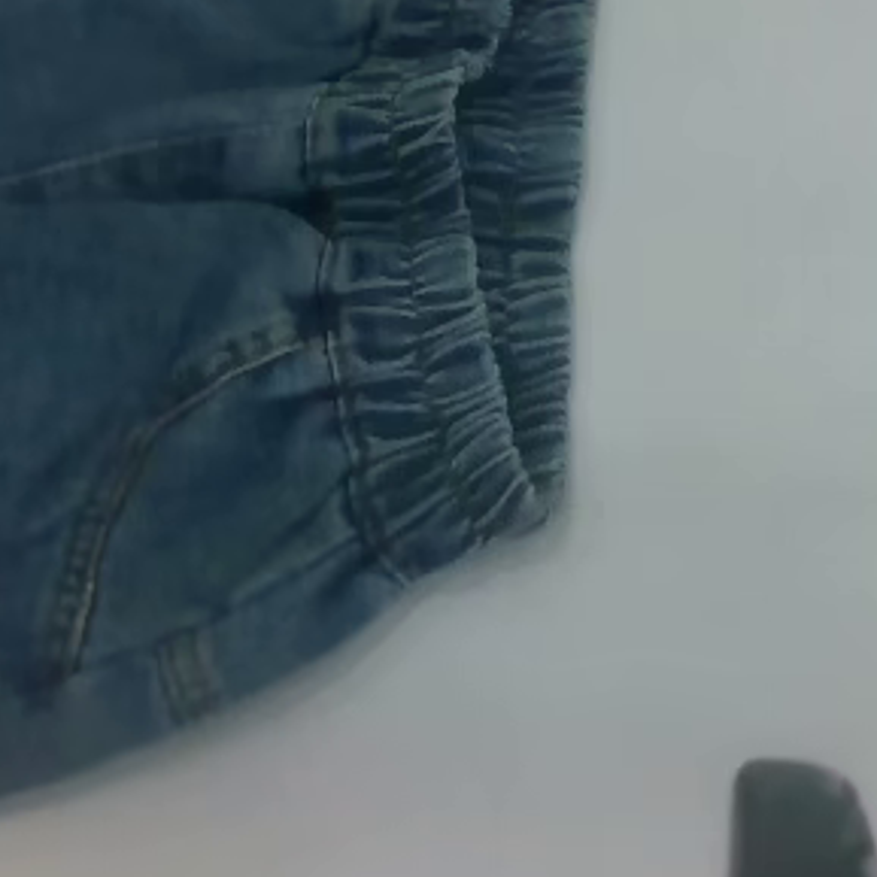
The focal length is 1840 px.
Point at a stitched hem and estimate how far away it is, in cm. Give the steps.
Position in the image: (447, 138)
Opposite edges: (332, 211), (571, 229)
Apparent size = sqrt((571 - 332)^2 + (229 - 211)^2) = 240 px
Physical size: about 6.5 cm
Depth = focal length * physical size / apparent size = 1840 * 6.5 / 240 = 49.8 cm
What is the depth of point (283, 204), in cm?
50.5
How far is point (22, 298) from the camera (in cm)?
50.2
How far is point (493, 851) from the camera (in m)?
0.42
